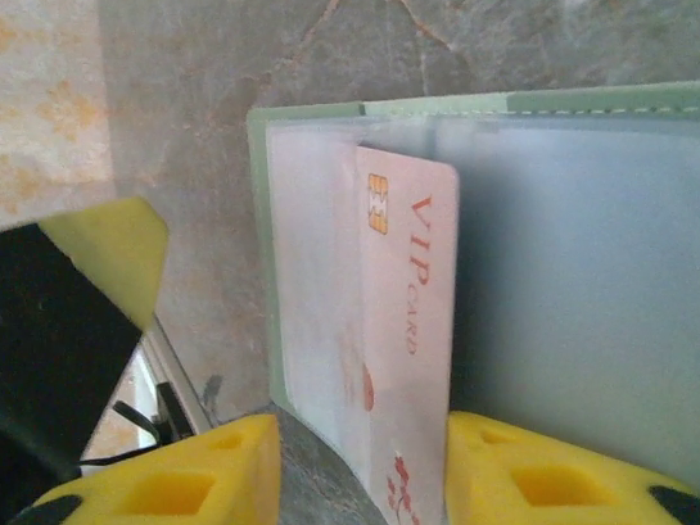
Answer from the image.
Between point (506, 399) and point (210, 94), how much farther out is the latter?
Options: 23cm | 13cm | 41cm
13cm
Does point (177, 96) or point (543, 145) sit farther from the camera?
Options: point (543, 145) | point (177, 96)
point (177, 96)
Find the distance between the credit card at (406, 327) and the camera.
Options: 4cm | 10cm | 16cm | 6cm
10cm
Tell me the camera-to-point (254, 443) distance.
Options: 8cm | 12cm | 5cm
8cm
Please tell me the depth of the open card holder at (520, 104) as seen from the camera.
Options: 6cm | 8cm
8cm
